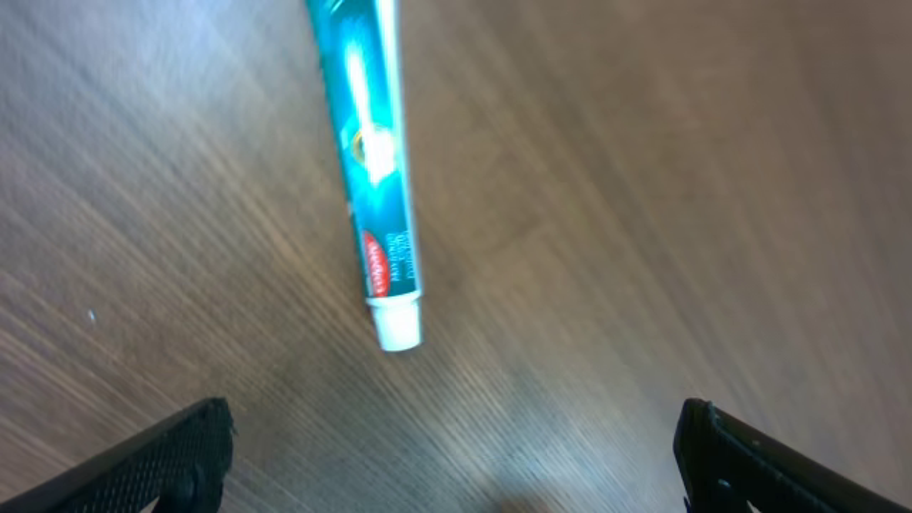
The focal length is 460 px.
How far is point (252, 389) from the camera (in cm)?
18.0
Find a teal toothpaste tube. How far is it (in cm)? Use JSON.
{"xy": [356, 23], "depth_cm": 16.1}
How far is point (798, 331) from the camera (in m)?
0.287
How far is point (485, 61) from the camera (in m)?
0.193
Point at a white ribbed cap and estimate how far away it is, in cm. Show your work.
Location: (396, 318)
Edges: (376, 330), (420, 323)
Size in the image = √((420 − 376)² + (330 − 323)²) = 45 px
Real size ≈ 1.7 cm
Distance from the camera = focal length × real size ÷ size in the image = 460 × 1.7 ÷ 45 = 17.4 cm
